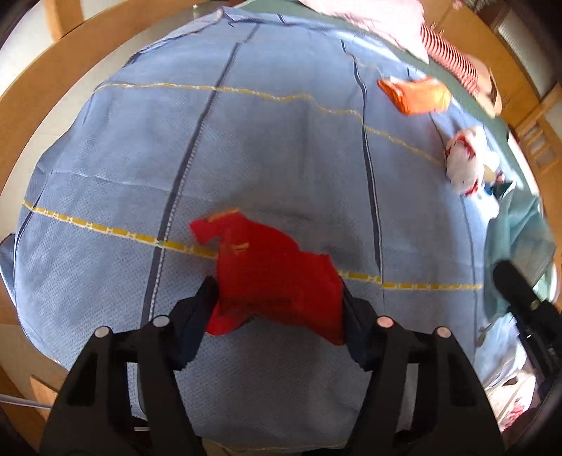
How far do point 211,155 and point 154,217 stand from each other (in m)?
0.061

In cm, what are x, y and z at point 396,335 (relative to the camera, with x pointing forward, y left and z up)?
(6.4, -4.7, -4.2)

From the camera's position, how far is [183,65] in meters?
0.185

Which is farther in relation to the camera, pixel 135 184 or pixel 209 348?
pixel 135 184

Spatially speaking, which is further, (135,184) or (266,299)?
(135,184)

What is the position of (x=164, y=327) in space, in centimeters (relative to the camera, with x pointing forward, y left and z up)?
(6.9, 4.1, -3.9)

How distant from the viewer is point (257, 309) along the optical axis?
94 millimetres

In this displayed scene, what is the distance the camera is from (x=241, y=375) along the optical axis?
0.106m

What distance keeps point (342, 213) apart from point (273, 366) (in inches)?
4.54

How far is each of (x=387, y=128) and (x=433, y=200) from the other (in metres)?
0.097

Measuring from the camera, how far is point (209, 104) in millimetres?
167

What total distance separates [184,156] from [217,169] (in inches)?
1.14

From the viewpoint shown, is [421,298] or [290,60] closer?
[421,298]

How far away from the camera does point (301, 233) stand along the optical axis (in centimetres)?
14.2

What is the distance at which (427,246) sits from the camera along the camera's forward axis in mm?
162

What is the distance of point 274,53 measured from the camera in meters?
0.217

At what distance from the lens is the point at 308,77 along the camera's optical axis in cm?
20.5
